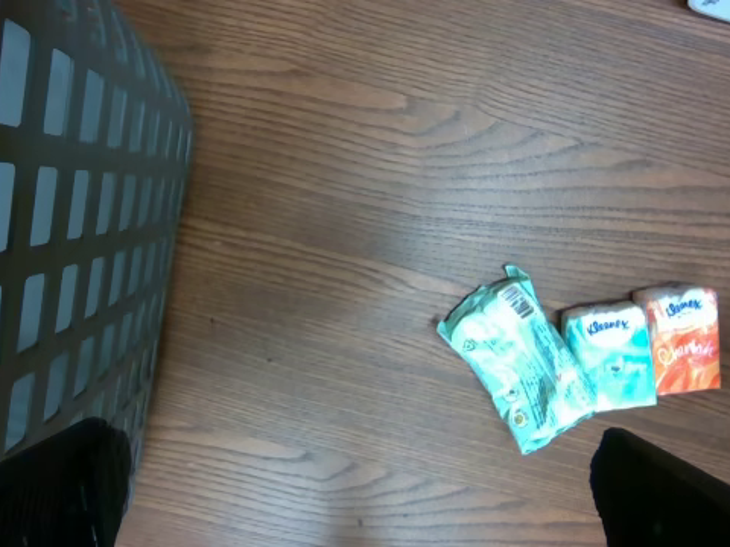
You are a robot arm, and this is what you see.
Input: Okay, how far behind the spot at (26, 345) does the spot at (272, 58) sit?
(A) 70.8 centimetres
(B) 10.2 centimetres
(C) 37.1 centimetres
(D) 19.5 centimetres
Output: (D) 19.5 centimetres
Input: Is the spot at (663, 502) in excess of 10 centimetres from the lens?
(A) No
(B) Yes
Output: (A) No
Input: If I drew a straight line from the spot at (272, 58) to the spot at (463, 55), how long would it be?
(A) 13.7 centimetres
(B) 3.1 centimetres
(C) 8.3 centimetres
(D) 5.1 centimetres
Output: (A) 13.7 centimetres
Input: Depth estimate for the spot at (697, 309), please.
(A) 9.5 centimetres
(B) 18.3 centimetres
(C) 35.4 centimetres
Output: (C) 35.4 centimetres
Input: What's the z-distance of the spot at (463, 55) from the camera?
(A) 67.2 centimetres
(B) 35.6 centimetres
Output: (B) 35.6 centimetres
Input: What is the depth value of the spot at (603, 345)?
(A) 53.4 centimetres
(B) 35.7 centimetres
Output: (B) 35.7 centimetres
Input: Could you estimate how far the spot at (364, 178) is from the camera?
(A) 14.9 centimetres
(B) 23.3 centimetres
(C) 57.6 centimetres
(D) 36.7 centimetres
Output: (D) 36.7 centimetres
